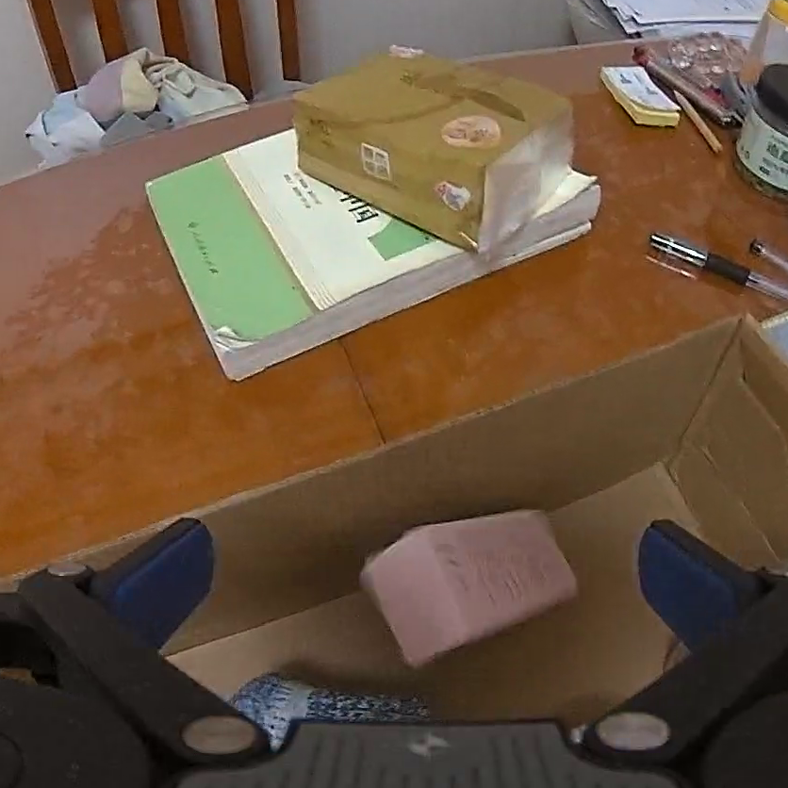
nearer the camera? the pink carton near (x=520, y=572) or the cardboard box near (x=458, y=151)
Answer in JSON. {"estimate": "pink carton"}
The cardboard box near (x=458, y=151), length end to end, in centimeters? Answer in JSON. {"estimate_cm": 14.3}
